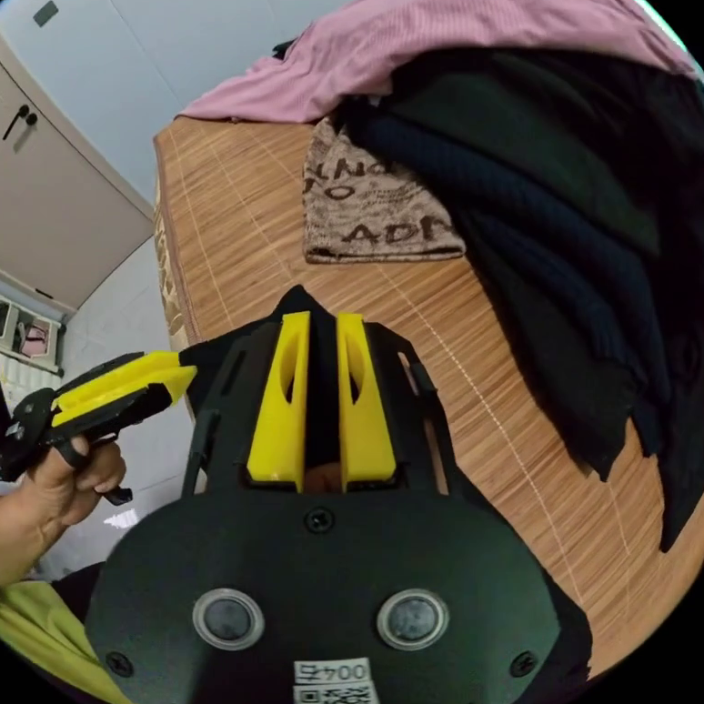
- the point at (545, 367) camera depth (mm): 228
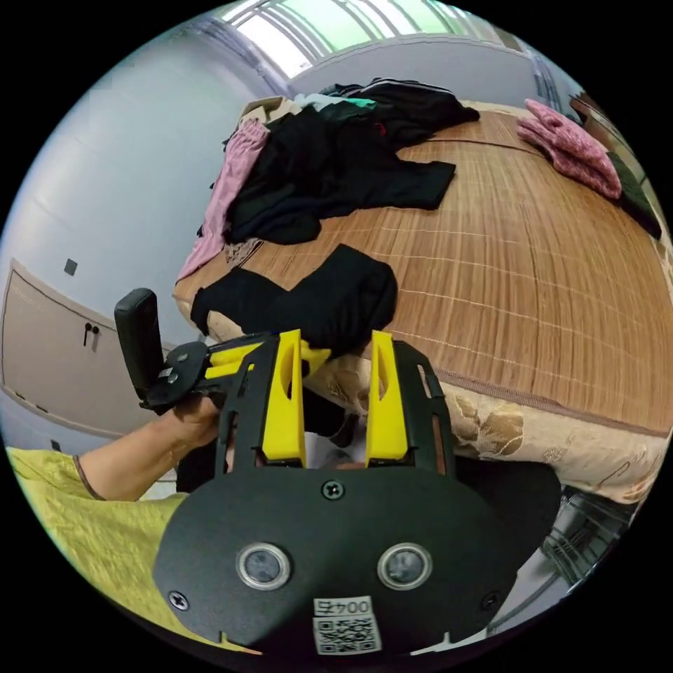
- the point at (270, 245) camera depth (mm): 608
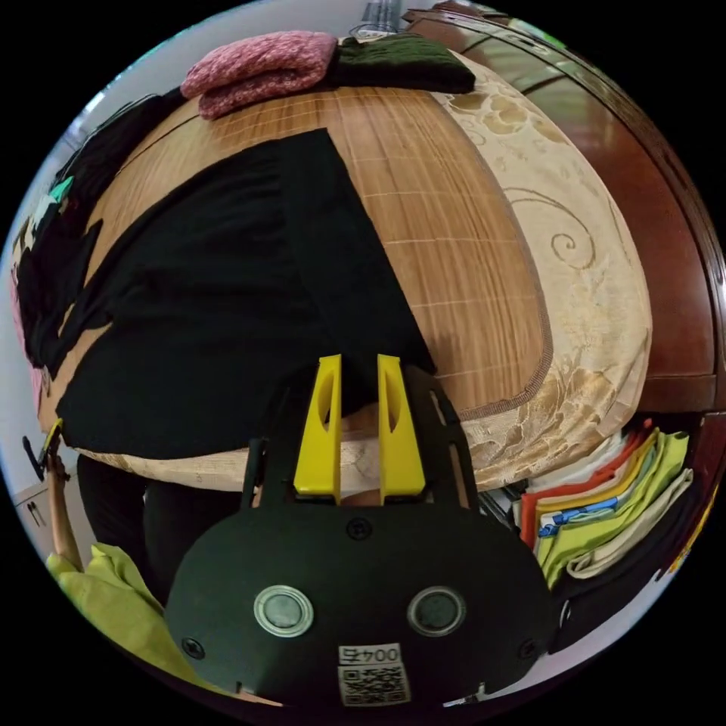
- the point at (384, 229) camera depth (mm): 207
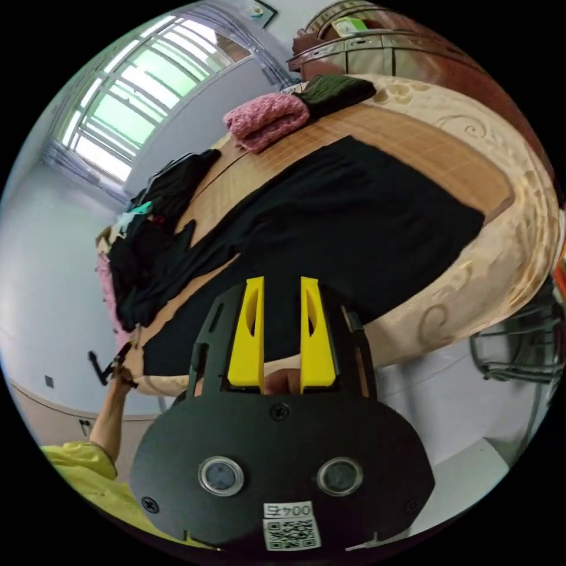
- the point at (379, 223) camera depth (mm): 217
